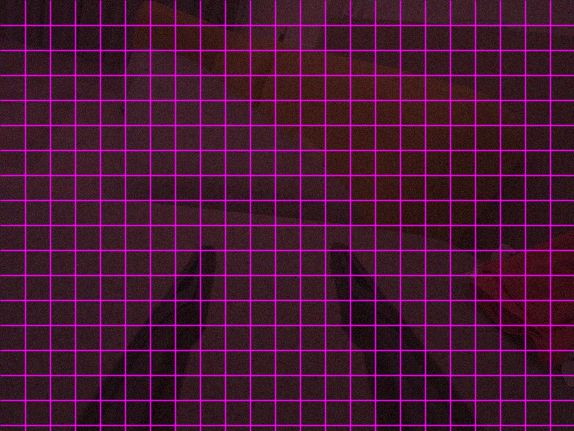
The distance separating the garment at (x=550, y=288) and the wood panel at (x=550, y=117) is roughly 59 centimeters.
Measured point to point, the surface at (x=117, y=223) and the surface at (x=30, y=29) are 359 centimeters apart.
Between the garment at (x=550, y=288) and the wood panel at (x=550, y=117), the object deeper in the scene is the wood panel.
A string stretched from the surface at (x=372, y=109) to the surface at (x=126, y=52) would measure 313 centimeters.
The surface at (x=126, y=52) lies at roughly 296 centimeters from the camera.
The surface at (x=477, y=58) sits 93 centimeters from the camera.
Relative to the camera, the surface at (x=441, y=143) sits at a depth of 69 centimeters.
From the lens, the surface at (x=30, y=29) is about 255 centimeters away.
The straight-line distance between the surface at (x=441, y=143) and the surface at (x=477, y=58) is 47 centimeters.
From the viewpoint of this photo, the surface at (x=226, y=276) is 26 centimeters away.
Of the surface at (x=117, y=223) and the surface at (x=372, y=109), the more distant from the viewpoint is the surface at (x=372, y=109).
